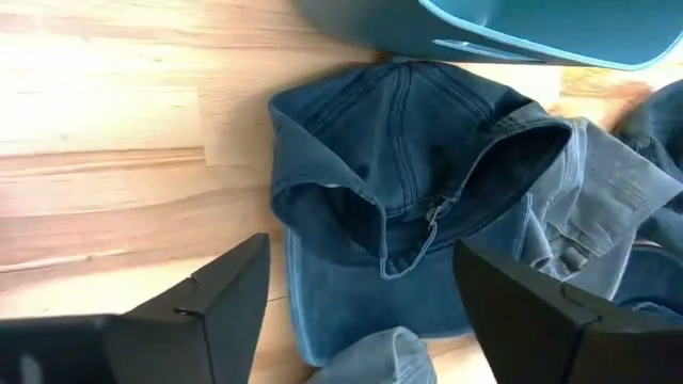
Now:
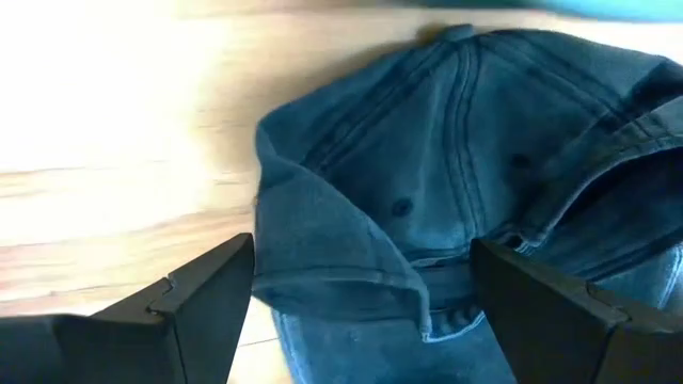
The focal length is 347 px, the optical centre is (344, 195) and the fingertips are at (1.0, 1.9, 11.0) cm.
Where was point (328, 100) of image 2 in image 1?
[317, 90]
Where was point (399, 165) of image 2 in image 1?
[361, 141]
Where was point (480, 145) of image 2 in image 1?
[411, 135]
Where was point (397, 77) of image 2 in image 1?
[361, 81]
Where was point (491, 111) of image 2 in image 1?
[417, 112]
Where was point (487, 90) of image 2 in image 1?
[415, 96]
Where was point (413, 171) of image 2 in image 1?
[370, 146]
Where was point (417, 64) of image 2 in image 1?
[374, 73]
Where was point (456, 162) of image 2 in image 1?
[396, 144]
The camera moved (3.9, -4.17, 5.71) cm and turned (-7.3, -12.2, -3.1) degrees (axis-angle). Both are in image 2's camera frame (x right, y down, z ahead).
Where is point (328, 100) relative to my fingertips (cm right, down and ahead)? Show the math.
Same point in image 1: (317, 90)
Lens distortion: small
Corrected for the turn = (317, 90) rotated by (7.3, 12.2, 3.1) degrees = (399, 39)
Disparity in x = 399 - 328 = 71 px
Pixels from centre = 399 - 344 = 55 px
Depth = (focal length * move right - pixels from centre * move ahead) / disparity = (347 * 3.9 - 55 * 5.71) / 71 = (1353.3 - 314.05) / 71 = 1039.25 / 71 = 14.6 cm
Right of the camera = (x - centre x) * depth / focal length = (328 - 344) * 14.6 / 347 = -0.7 cm
Down from the camera = (y - centre y) * depth / focal length = (100 - 195) * 14.6 / 347 = -4.0 cm
From the fingertips = (right, down, depth) - fingertips = (-0.7, -4.0, 14.6) - (1.0, 1.9, 11.0) = (-1.7, -5.9, 3.6) cm
Between the fingers? no
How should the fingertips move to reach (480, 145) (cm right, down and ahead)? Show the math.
Same point in image 1: (411, 135)
Lens distortion: small
Corrected for the turn = (411, 135) rotated by (7.3, 12.2, 3.1) degrees = (501, 88)
Disparity in y = 88 - 145 = -57 px
Pixels from centre = 88 - 195 = -107 px
Depth = (focal length * move down - pixels from centre * move ahead) / disparity = (347 * (-4.17) - (-107) * 5.71) / (-57) = (-1446.99 - (-610.97)) / (-57) = -836.02 / (-57) = 14.7 cm
Right of the camera = (x - centre x) * depth / focal length = (480 - 344) * 14.7 / 347 = 5.8 cm
Down from the camera = (y - centre y) * depth / focal length = (145 - 195) * 14.7 / 347 = -2.1 cm
From the fingertips = (right, down, depth) - fingertips = (5.8, -2.1, 14.7) - (1.0, 1.9, 11.0) = (4.8, -4.0, 3.7) cm
Between the fingers? no
